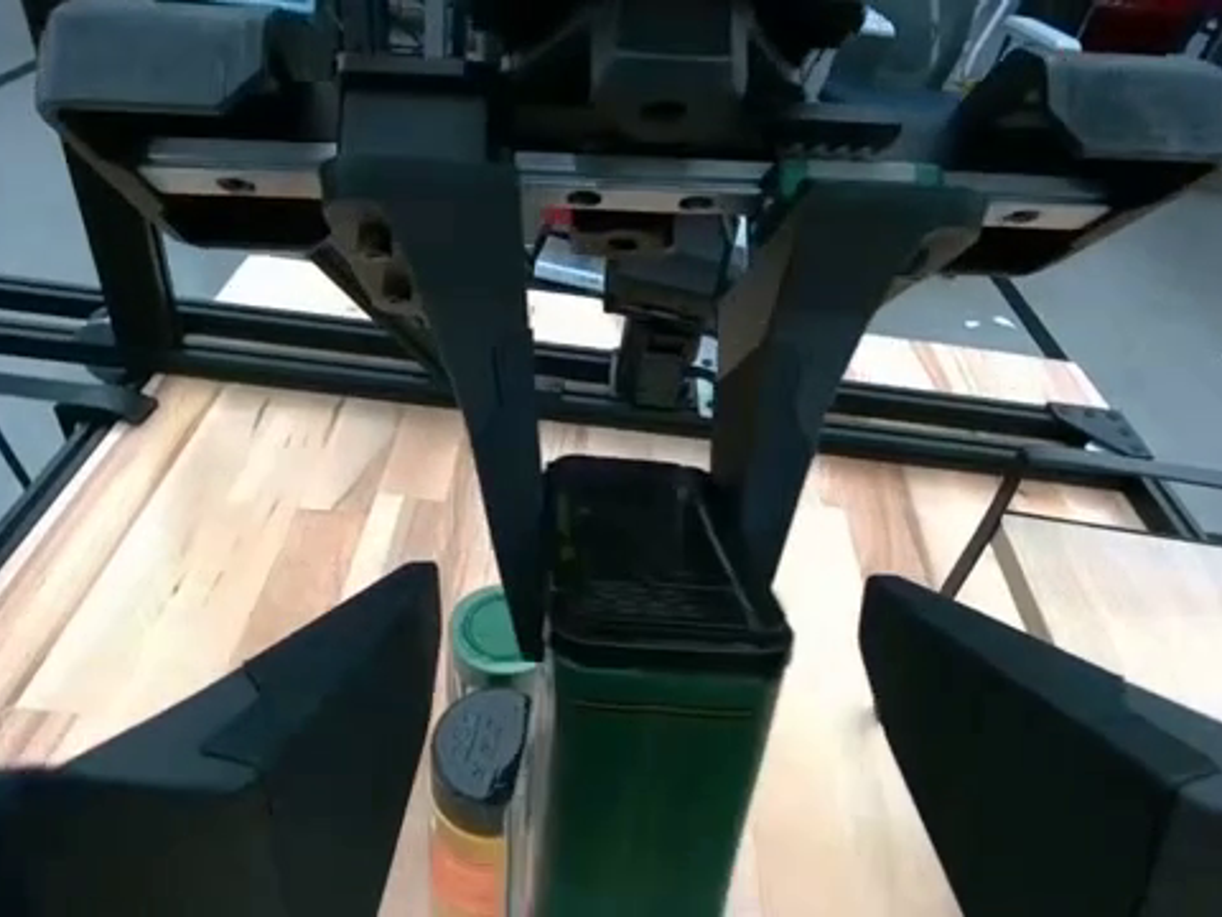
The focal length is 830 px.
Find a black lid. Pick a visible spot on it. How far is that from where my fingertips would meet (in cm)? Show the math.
Where the fingertips would meet: at (658, 605), depth ≈ 10.9 cm
Black lid: at (477, 750), depth ≈ 28.0 cm
Forward = object depth − fingertip depth = 28.0 − 10.9 = 17.1 cm
Right of the fingertips ≈ -4.5 cm
Down from the fingertips ≈ 7.8 cm
Total distance = √(forward² + right² + down²) = √(17.1² + (-4.5)² + 7.8²) = 19.3 cm
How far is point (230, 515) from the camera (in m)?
0.50
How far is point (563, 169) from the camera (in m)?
0.14
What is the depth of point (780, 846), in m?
0.38
